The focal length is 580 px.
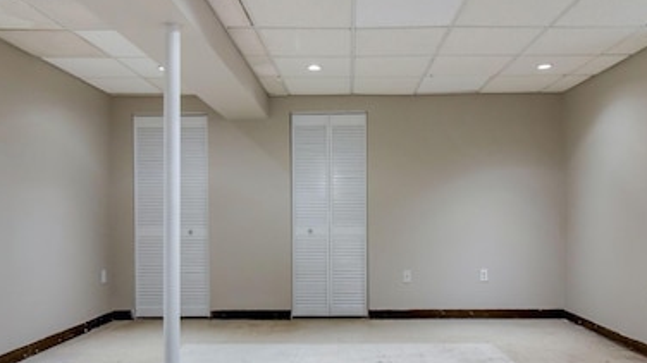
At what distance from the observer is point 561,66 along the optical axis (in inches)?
199

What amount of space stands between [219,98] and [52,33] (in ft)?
5.20

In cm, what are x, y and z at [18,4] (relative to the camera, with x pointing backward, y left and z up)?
(-329, 175, 101)

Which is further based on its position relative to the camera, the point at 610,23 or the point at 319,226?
the point at 319,226

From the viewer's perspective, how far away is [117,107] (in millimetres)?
5990

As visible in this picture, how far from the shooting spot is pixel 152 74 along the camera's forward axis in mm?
5084

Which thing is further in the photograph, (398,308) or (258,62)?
(398,308)

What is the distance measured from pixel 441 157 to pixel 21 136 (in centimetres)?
395

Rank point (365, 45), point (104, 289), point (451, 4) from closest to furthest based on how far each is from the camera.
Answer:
1. point (451, 4)
2. point (365, 45)
3. point (104, 289)

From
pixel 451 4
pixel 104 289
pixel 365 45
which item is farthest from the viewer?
pixel 104 289

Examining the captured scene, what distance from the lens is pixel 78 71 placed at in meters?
4.92

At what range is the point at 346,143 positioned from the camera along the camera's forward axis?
20.0 feet

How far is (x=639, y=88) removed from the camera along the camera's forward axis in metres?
4.65

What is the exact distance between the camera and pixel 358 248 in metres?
6.03

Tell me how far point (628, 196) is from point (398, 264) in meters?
2.18

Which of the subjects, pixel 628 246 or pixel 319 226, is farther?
pixel 319 226

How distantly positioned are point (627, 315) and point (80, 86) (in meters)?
5.05

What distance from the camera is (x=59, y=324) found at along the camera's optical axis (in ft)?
15.2

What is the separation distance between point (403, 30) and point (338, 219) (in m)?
2.50

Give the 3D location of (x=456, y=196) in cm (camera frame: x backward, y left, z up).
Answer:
(-608, -136, -17)

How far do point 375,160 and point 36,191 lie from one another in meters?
3.27

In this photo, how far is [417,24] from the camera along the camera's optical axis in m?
3.92

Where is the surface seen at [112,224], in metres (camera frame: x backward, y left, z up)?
(-5.89, 2.21, -0.45)
